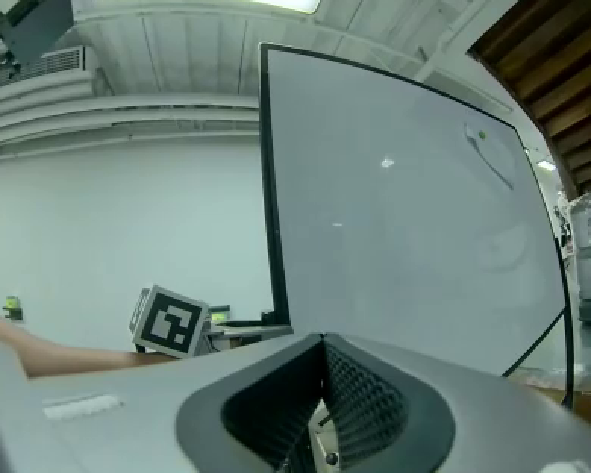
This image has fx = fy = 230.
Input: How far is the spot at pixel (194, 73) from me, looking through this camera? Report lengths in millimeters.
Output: 1574 mm
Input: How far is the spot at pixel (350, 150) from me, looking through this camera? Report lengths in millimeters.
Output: 425 mm
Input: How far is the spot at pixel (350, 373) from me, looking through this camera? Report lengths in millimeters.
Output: 85 mm
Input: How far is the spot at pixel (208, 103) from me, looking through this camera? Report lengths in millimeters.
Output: 1526 mm
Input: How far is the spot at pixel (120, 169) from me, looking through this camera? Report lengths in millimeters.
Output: 1719 mm
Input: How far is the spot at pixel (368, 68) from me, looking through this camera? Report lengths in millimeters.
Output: 510 mm
